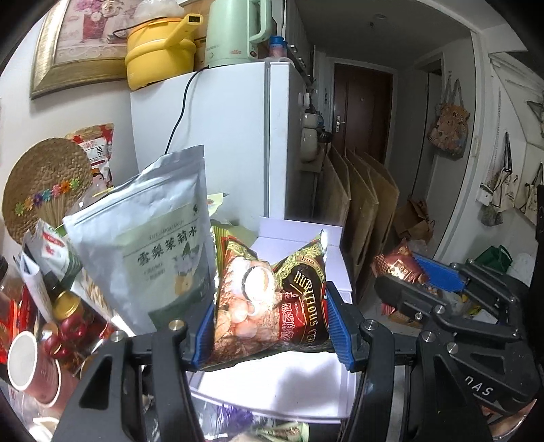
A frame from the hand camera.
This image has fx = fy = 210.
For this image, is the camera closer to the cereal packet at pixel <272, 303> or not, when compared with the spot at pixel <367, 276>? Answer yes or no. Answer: yes
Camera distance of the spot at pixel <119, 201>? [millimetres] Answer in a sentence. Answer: In camera coordinates, the spot at pixel <119, 201> has a depth of 173mm.
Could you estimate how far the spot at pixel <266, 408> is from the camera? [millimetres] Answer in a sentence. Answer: Looking through the camera, the spot at pixel <266, 408> is about 213mm away.
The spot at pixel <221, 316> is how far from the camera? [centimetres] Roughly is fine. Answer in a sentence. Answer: From the viewpoint of this photo, the spot at pixel <221, 316> is 8cm away.
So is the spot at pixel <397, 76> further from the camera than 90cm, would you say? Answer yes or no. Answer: yes
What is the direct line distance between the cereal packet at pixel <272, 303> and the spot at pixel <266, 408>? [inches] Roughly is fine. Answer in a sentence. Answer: A straight line from the cereal packet at pixel <272, 303> to the spot at pixel <266, 408> would be 10in long.
